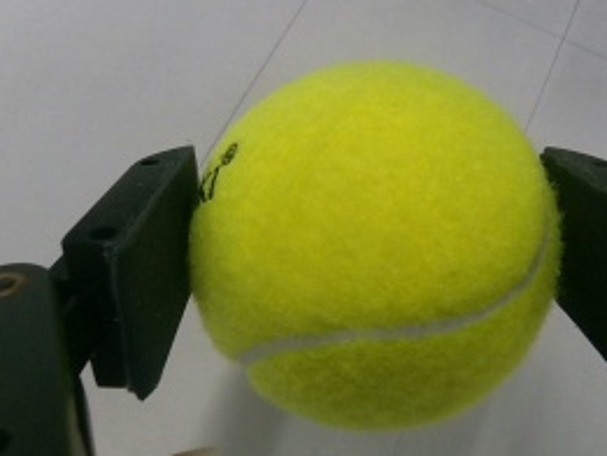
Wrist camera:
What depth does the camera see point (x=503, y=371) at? 8.7 centimeters
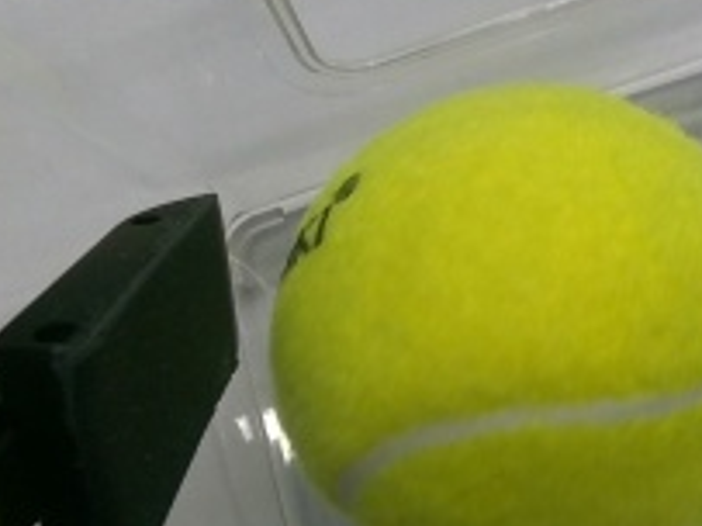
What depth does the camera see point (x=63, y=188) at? 17.6 centimeters
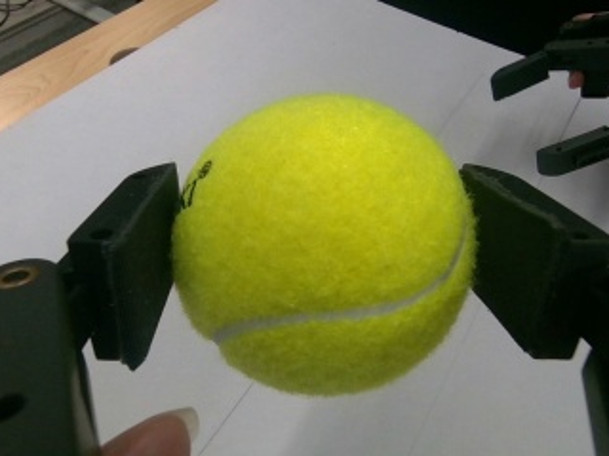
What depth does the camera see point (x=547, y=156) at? 26.5 centimeters
